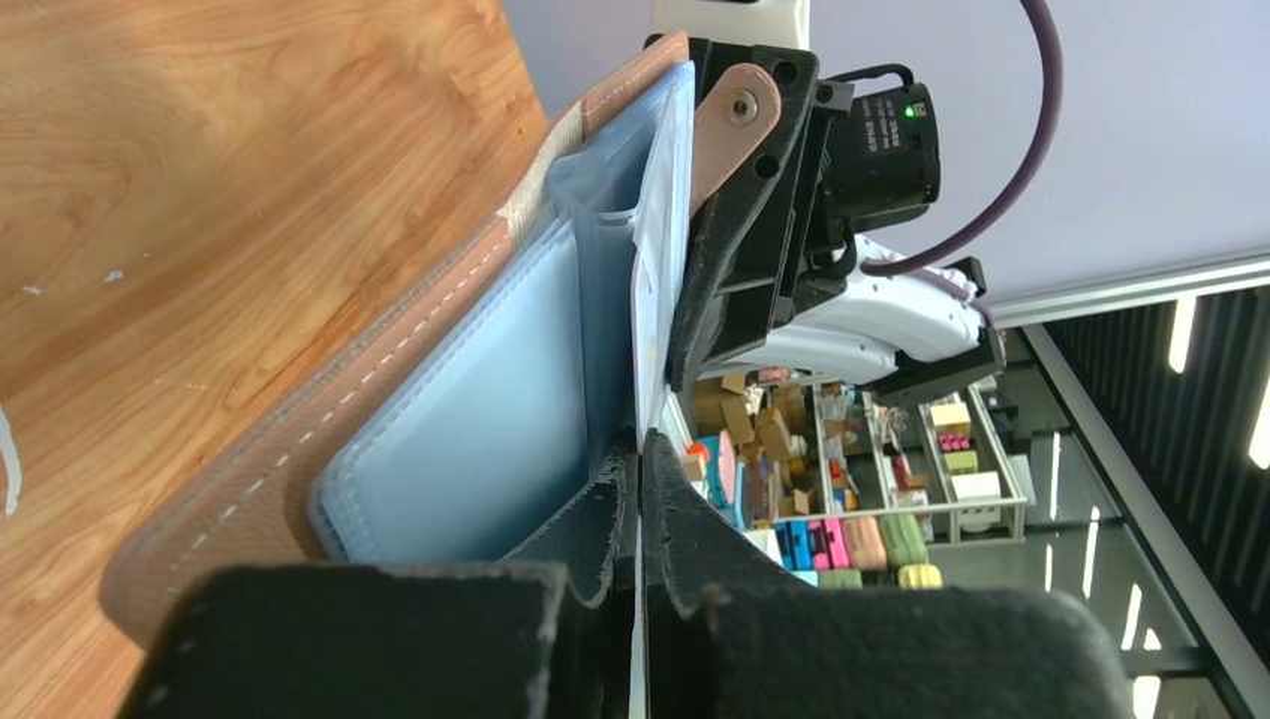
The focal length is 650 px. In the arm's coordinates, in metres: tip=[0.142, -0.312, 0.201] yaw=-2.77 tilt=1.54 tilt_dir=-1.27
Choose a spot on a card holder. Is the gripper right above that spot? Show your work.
Card holder: pixel (474, 453)
Spot straight below the gripper: (87, 541)
Offset right in the picture ≈ -0.049 m (measured parallel to the ground, though from here the point appears right of the landing spot)
Offset up in the picture ≈ -0.025 m (measured parallel to the ground, though from here the point appears above the landing spot)
Picture right, in the arm's axes = (cos(yaw), sin(yaw)) = (cos(-2.77), sin(-2.77)) = (-0.932, -0.363)
Picture up, in the arm's axes = (-sin(yaw), cos(yaw)) = (0.363, -0.932)
Move = offset right × picture right + offset up × picture up = -0.049 × (-0.932, -0.363) + (-0.025) × (0.363, -0.932) = (0.037, 0.041) m
New position = tip + move = (0.142, -0.312) + (0.037, 0.041) = (0.179, -0.271) m
Distance to move = √(0.037² + 0.041²) = 0.055 m
Lined up (within 0.02 m)? 0.055 ≥ 0.02, so no
